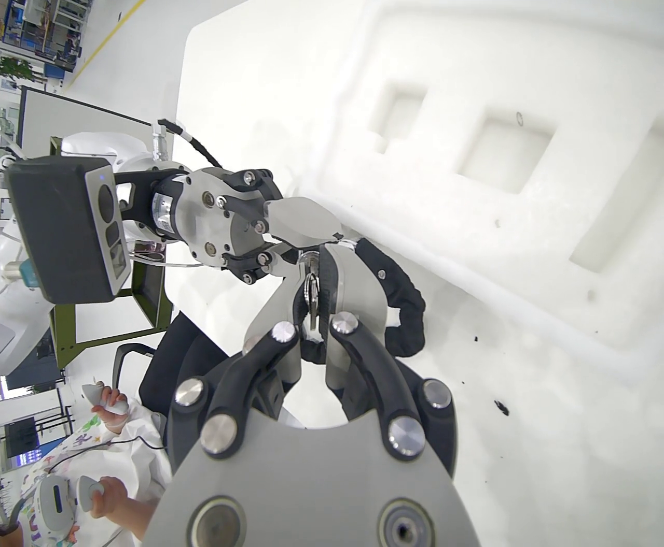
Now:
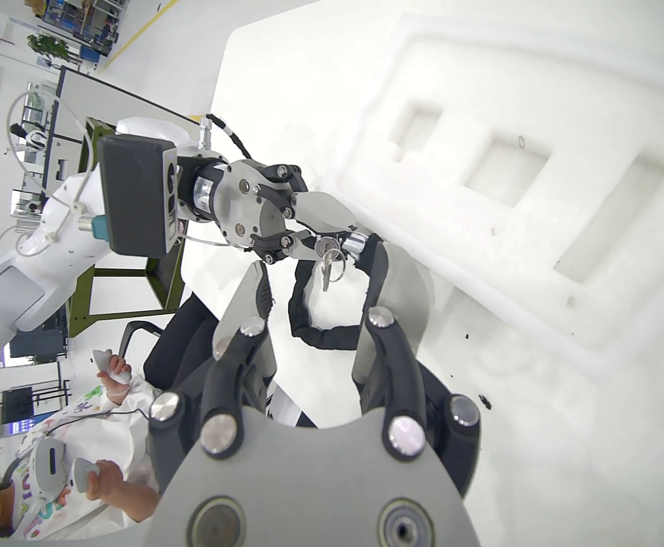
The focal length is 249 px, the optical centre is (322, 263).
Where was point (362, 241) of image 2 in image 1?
[351, 249]
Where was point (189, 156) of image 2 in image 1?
[142, 170]
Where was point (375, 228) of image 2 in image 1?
[364, 230]
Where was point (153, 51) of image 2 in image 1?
[118, 61]
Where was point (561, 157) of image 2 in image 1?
[567, 132]
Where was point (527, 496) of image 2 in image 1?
[553, 501]
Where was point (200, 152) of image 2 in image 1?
[156, 164]
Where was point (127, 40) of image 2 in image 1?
[91, 53]
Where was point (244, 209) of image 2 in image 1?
[211, 225]
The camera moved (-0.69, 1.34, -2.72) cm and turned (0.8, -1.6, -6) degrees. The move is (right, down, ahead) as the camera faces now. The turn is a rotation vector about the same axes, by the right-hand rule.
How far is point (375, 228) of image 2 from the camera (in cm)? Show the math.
Match in image 1: (364, 230)
Lens distortion: small
Without the rotation = (364, 230) rotated by (-0.8, 1.6, 6) degrees = (374, 238)
Shift in y = 238 - 228 = 10 px
Pixels from centre = 238 - 263 = -25 px
Depth = (focal length * move down - pixels from centre * move ahead) / shift = (249 * 1.34 - (-25) * (-2.72)) / 10 = (333.66 - 68) / 10 = 265.66 / 10 = 26.6 cm
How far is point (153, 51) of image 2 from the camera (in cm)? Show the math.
Match in image 1: (118, 61)
Lens distortion: too large to triangulate
Depth ~ 259.3 cm
